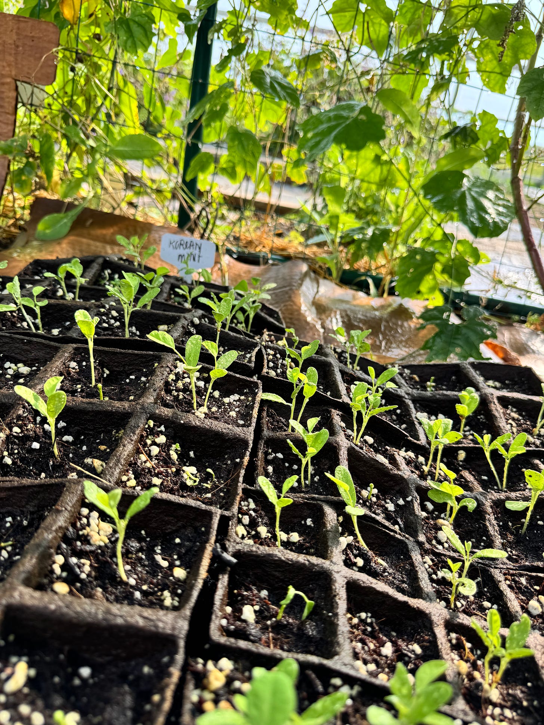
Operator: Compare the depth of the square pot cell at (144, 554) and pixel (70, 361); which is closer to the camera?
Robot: square pot cell at (144, 554)
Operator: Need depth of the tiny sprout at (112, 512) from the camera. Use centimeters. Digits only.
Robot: 25.4
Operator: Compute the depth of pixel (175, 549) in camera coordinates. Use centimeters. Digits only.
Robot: 27.6
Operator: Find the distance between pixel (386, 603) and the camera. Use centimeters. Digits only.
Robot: 27.5
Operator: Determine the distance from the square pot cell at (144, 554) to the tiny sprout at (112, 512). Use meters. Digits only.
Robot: 0.027
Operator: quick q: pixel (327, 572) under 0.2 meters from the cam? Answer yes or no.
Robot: no
